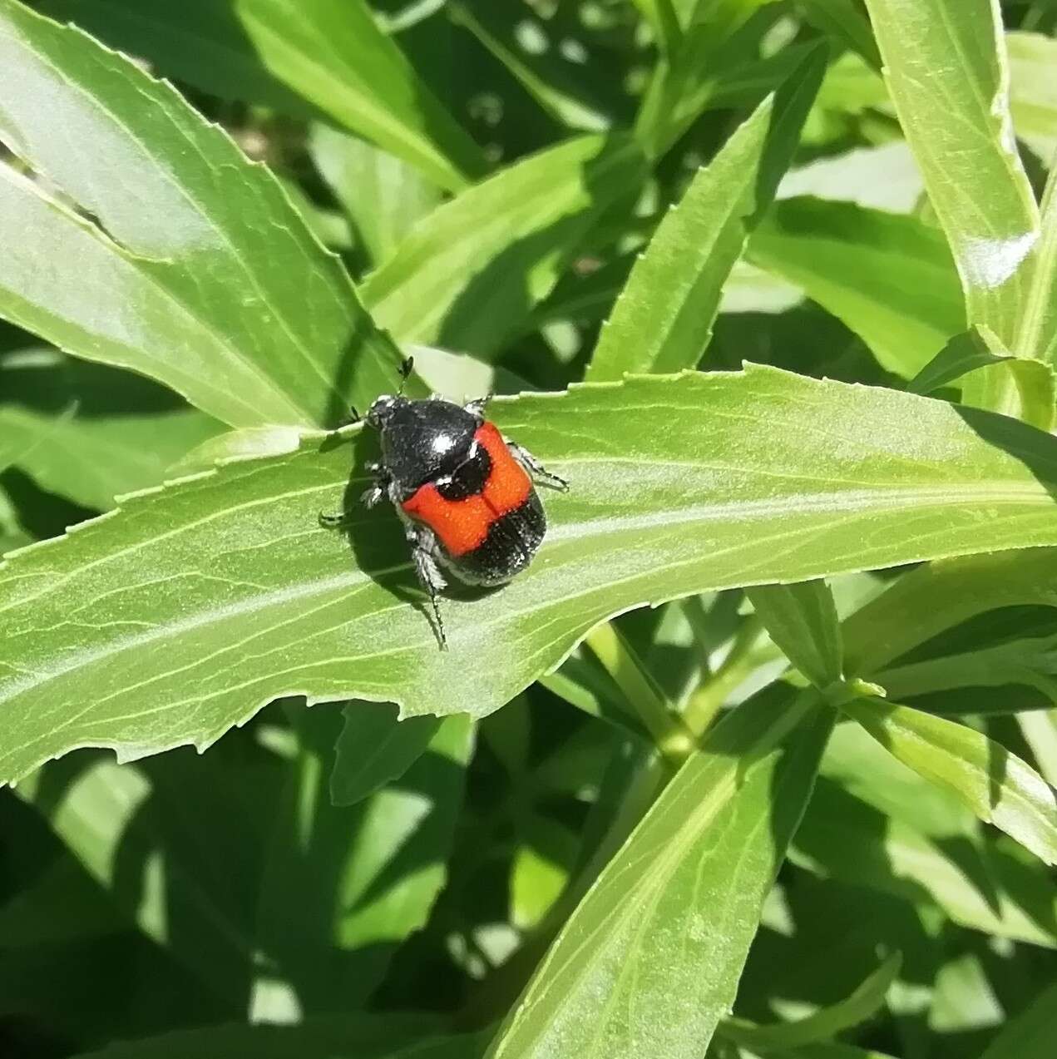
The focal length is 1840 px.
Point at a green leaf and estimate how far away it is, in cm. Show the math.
Position in the image: (704, 240)
Edge pixels: (619, 377), (819, 53)
Apparent size = √((819 - 619)² + (377 - 53)²) = 381 px
Actual size ≈ 2.1 cm
Distance = focal length × actual size / apparent size = 1840 × 2.1 / 381 = 10.1 cm
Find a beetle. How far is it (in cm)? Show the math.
Position in the image: (456, 492)
Edge pixels: (401, 367), (508, 581)
Apparent size = √((508 - 401)² + (581 - 367)²) = 239 px
Actual size ≈ 1.3 cm
Distance = focal length × actual size / apparent size = 1840 × 1.3 / 239 = 10.0 cm
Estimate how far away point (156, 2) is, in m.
0.125
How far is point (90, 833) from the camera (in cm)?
12.4
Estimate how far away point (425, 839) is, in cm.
12.0
